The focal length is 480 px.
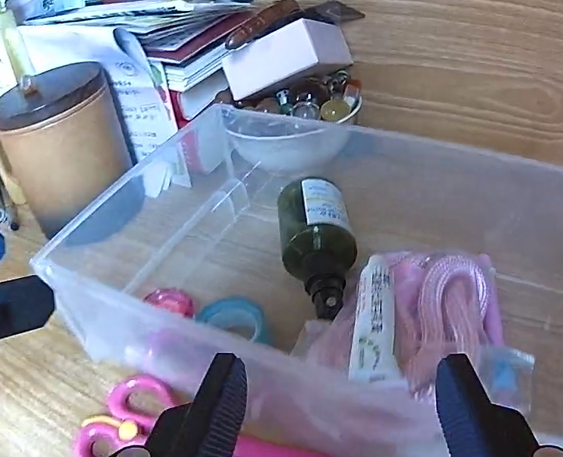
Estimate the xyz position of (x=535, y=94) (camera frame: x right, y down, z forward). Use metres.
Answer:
(0.184, -0.102, 0.309)

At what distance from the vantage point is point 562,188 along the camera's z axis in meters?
0.22

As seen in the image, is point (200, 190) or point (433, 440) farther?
point (200, 190)

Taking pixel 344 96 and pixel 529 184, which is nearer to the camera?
pixel 529 184

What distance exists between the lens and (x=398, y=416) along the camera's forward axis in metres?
0.14

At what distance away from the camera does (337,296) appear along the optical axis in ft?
0.76

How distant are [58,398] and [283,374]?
0.16 m

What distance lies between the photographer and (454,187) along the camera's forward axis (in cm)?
25.8

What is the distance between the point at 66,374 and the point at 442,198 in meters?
0.24

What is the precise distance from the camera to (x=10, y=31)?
30.6 centimetres

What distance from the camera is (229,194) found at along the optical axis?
13.09 inches

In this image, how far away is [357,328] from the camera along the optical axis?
0.596 ft

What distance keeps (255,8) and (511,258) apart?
27.2cm

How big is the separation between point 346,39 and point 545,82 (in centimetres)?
15.7

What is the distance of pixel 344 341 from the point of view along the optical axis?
198 mm

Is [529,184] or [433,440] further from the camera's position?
[529,184]

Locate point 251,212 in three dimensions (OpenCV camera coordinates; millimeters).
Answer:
(-21, -12, 340)
